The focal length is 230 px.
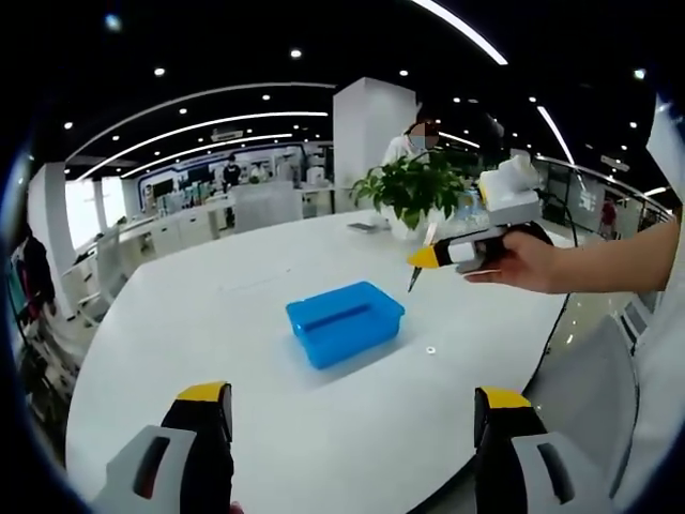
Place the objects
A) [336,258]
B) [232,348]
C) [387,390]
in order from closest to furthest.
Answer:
[387,390], [232,348], [336,258]

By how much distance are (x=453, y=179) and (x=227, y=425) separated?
82.3 cm

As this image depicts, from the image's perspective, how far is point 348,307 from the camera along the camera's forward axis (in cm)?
43.5

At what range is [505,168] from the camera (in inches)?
7.19

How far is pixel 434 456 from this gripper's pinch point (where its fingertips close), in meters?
0.184

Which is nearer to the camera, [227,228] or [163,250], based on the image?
[163,250]

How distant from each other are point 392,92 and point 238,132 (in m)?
3.420

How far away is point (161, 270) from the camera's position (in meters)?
0.651

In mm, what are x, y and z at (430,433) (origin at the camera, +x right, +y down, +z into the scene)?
(93, 189, 216)

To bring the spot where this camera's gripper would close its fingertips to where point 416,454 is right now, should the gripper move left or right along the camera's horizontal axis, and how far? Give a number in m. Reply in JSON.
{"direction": "right", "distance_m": 0.068}

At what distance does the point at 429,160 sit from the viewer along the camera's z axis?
0.658 metres

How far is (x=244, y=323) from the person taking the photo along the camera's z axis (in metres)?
0.409

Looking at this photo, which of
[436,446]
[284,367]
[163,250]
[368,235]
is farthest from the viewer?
[163,250]

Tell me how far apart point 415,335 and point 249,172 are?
5.159 metres

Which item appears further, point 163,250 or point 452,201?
point 163,250

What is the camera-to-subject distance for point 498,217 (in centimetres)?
20.2

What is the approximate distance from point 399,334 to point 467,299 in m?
0.204

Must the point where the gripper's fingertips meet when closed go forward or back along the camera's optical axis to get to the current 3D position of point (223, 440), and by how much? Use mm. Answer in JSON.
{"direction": "back", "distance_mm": 62}

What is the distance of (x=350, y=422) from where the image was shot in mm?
239

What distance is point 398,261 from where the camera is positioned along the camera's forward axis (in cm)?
64.7

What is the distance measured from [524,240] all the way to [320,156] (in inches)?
213.74

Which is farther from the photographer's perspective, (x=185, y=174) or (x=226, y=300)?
(x=185, y=174)

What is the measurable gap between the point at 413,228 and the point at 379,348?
0.486 meters

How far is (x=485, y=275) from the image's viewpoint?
26.0 cm

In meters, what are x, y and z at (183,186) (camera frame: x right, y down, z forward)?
(-3.597, -1.924, 3.481)

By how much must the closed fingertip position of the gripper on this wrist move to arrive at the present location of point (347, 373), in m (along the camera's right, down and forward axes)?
(-0.013, 0.081, 0.196)

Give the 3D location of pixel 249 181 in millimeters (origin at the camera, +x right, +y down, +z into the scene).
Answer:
(-2292, -2125, 4283)
